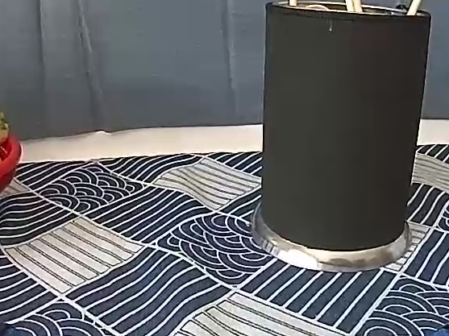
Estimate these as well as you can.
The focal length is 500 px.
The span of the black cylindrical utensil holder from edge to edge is 9.9 cm.
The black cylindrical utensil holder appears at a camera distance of 26.9 cm.
